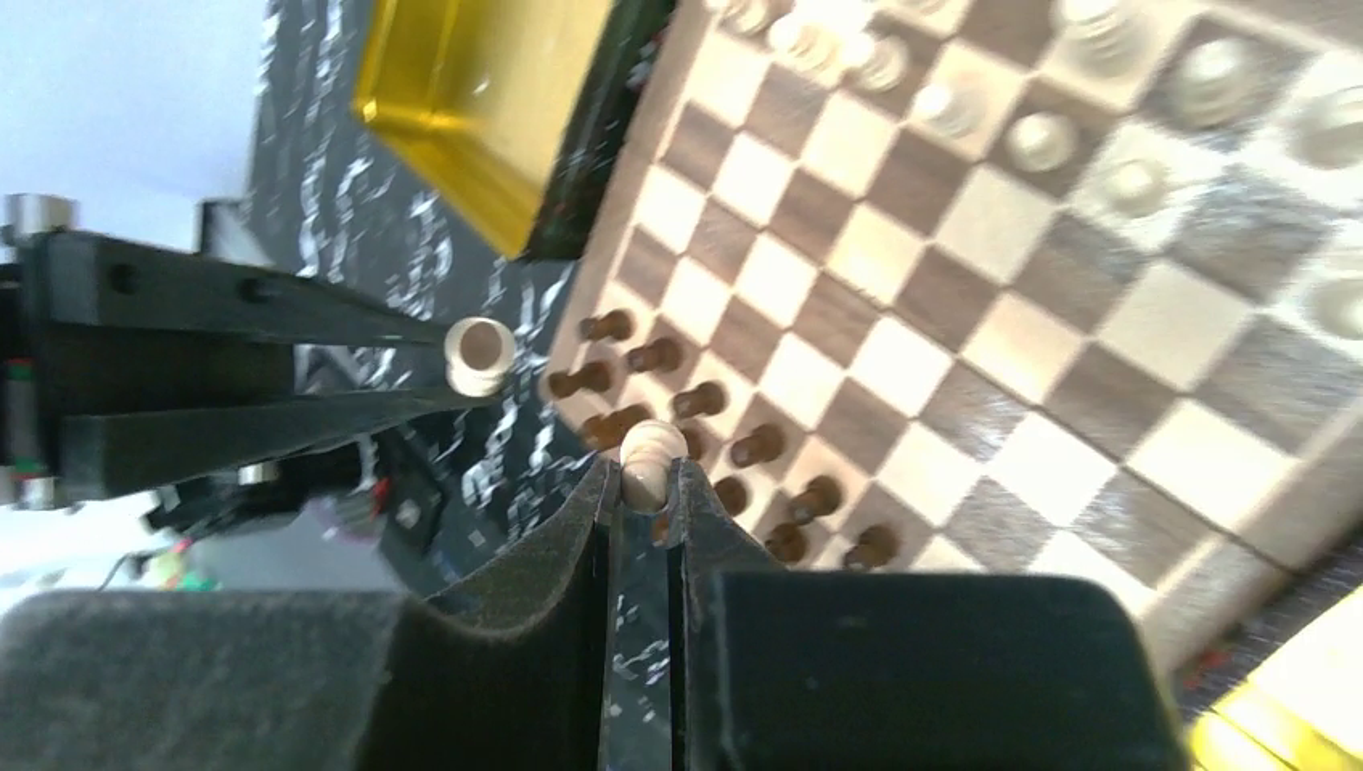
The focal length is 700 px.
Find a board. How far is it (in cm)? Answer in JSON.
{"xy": [1058, 373], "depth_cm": 22.7}
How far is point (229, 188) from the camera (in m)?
0.659
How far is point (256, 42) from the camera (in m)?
0.563
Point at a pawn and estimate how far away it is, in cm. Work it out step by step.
Location: (815, 501)
Edges: (788, 510), (840, 488)
Apparent span = sqrt((840 - 788)^2 + (510 - 488)^2) = 56 px
Real span: about 2.3 cm
Depth = focal length * real span / apparent span = 700 * 2.3 / 56 = 28.7 cm
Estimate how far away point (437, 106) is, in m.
0.428
